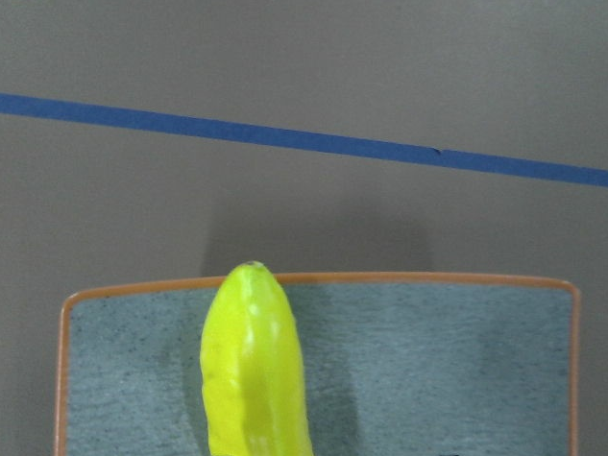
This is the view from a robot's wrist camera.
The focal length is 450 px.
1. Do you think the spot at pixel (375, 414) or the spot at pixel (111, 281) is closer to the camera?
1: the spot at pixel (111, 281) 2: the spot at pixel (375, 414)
2
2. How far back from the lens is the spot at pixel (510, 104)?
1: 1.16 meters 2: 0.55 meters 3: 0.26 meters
3
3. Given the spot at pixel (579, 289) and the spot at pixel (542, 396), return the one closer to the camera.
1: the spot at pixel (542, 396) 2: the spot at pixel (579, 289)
1
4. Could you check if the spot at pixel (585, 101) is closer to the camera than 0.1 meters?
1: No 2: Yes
1
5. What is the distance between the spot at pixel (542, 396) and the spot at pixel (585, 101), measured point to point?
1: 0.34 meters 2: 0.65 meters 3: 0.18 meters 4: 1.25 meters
3
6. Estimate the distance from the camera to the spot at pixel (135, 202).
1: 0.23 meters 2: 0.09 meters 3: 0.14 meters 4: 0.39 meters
1
